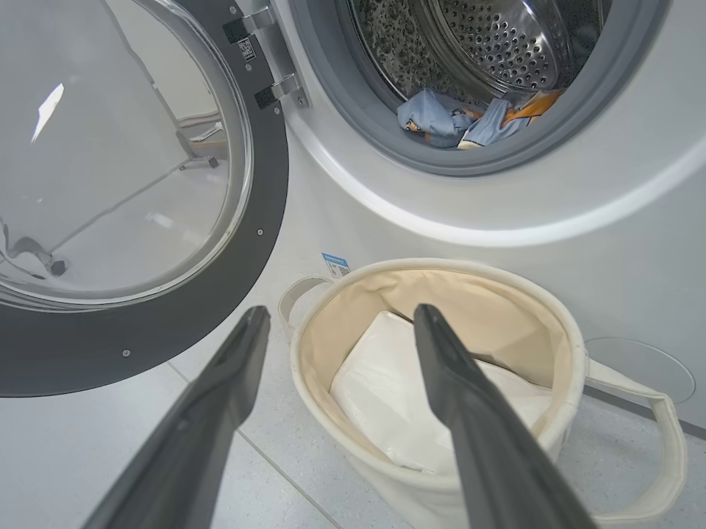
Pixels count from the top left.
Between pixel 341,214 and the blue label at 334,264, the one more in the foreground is pixel 341,214.
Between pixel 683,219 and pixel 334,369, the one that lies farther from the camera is pixel 334,369.
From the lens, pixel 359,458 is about 29 centimetres away.
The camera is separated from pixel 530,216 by 37 centimetres.
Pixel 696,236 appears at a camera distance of 27 centimetres.
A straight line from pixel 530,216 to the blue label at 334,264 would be 39 centimetres long.
